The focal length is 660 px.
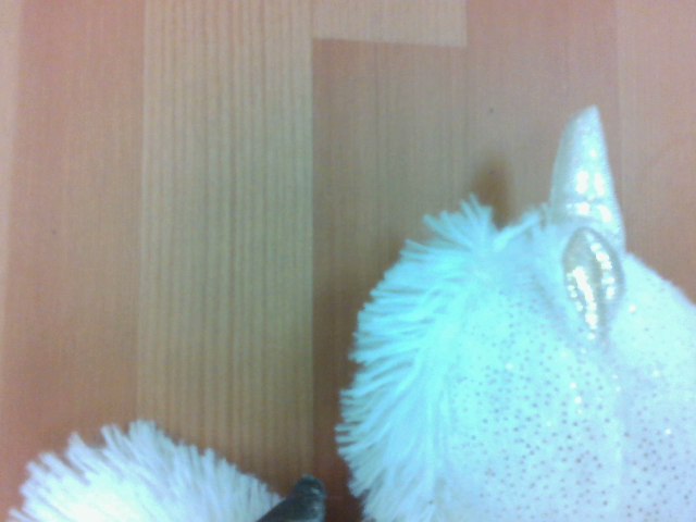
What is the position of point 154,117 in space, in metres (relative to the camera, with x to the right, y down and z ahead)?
(-0.052, -0.037, 0.178)

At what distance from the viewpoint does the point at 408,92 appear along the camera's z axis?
0.615ft

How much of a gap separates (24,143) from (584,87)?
156mm

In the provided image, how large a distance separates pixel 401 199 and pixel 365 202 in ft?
0.033

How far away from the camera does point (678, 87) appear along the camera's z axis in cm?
19.8

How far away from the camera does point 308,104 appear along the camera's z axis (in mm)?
183

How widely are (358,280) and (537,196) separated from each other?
57 mm

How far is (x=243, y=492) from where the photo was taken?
0.161 m

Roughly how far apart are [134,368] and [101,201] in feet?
0.144

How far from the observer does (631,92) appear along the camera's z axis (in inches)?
7.73

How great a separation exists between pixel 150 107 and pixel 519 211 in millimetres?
105

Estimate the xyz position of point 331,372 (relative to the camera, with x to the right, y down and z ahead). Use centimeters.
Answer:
(-0.5, 3.1, 17.3)

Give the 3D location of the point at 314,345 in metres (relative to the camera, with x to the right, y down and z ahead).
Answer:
(-0.009, 0.024, 0.174)

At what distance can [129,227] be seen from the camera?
0.173 m

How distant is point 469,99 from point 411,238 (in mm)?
45

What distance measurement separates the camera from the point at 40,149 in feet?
0.568

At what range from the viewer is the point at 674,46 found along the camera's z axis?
200 mm

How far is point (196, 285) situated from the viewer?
0.565 feet
